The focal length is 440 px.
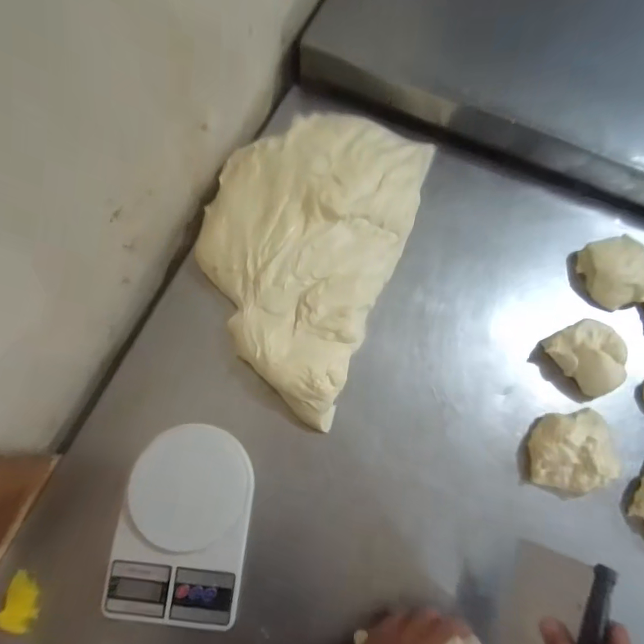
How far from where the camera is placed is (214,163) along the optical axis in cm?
68.2

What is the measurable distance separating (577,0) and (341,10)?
0.66 meters

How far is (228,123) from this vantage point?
66.3 centimetres

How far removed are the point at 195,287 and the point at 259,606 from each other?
41.7 centimetres

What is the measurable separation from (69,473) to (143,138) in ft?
1.40

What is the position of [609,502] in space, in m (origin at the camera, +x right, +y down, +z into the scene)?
(0.375, 0.235, 0.569)

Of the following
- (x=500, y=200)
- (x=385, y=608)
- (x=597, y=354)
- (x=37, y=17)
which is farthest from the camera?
(x=500, y=200)

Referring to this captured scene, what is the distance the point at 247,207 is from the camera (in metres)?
0.63

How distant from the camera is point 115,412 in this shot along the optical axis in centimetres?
60.1

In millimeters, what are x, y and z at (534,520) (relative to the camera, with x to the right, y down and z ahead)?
(274, 257, 564)

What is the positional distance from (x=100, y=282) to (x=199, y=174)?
0.22 metres

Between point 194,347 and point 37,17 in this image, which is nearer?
point 37,17

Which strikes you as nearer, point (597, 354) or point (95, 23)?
point (95, 23)

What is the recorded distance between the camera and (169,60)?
0.48 metres

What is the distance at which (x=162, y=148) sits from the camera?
1.747 feet

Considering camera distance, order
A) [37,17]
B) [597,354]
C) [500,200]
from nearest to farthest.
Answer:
1. [37,17]
2. [597,354]
3. [500,200]

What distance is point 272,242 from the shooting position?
607mm

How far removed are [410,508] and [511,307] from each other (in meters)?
0.33

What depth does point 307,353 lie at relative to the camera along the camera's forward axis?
0.56 m

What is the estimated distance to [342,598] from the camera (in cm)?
51.5

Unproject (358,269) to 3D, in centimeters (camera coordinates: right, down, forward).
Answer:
(5.1, -7.3, 60.9)

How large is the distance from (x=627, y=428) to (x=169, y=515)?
0.62 meters

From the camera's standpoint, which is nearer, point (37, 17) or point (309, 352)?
point (37, 17)
